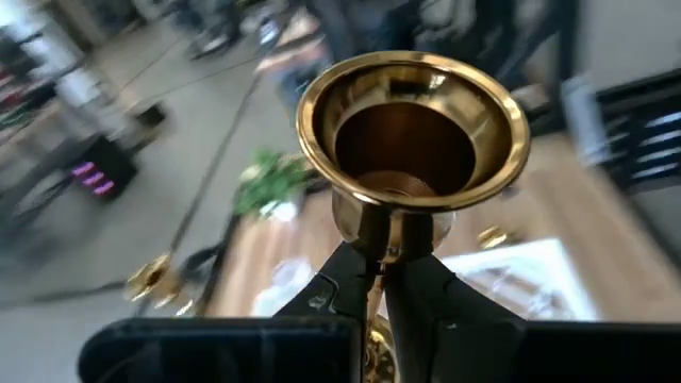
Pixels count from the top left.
**Question:** Between point (172, 230) and point (223, 280), what's the distance (cm)? A rough figure will do. Reply in plain English.
**Answer:** I get 225 centimeters.

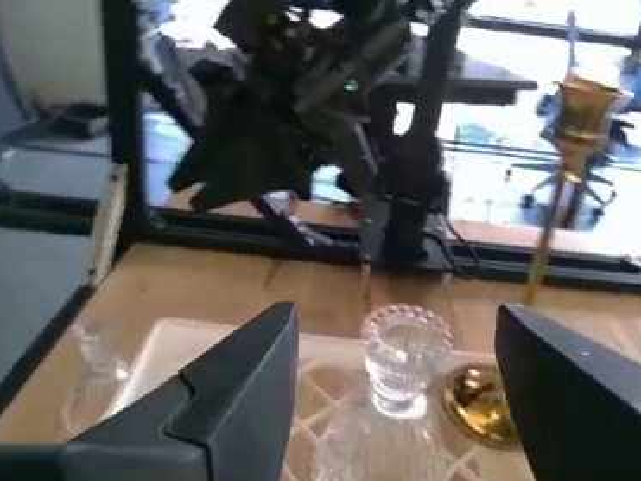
**Question:** Between point (260, 282) and point (237, 230), what's the distance (cm)? A rough figure will do. Reply in plain English.
**Answer:** I get 11 centimeters.

